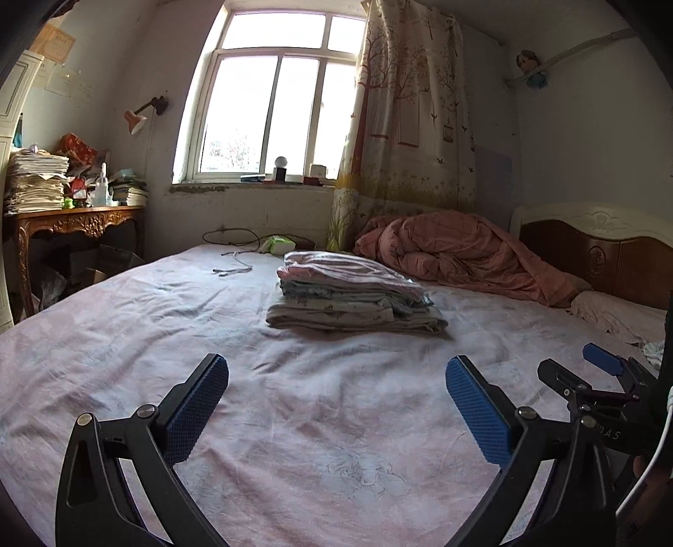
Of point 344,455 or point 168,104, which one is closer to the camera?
point 344,455

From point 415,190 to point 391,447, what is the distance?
1373mm

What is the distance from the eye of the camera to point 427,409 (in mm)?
263

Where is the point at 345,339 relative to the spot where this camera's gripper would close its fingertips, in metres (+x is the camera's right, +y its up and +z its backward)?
(0.017, -0.064, -0.296)

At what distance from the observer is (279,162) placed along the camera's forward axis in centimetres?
126.6

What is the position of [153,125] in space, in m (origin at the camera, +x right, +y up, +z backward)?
(-1.104, 0.941, -1.058)

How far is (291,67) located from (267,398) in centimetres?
183.3

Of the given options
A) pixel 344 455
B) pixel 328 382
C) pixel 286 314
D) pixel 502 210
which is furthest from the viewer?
pixel 502 210

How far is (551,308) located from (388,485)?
0.957 metres

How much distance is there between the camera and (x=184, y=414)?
0.220 ft

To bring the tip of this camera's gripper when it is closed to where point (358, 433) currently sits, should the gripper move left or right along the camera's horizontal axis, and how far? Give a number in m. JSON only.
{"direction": "right", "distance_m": 0.023}

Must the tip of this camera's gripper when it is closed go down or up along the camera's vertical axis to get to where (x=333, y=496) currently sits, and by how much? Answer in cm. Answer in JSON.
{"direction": "down", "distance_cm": 13.1}

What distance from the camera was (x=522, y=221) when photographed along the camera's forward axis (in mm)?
1382

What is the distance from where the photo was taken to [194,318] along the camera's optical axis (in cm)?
42.0

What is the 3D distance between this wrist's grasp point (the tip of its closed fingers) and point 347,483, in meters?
0.133

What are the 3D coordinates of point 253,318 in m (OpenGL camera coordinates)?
(-0.152, -0.070, -0.458)

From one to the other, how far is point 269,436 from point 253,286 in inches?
19.38

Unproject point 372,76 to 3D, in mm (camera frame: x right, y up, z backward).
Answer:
(197, 1097, -1056)

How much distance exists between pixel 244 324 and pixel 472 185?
1.477 metres

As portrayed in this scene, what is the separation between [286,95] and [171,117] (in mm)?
730

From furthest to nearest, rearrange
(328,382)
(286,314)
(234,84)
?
(234,84) → (286,314) → (328,382)

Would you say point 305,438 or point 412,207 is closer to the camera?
point 305,438

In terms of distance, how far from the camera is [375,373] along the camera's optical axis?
334 mm

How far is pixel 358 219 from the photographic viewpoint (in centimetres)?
127.5

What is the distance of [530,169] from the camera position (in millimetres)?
1299

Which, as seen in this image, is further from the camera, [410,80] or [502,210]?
[502,210]

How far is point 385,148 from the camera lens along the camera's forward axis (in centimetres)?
119.8
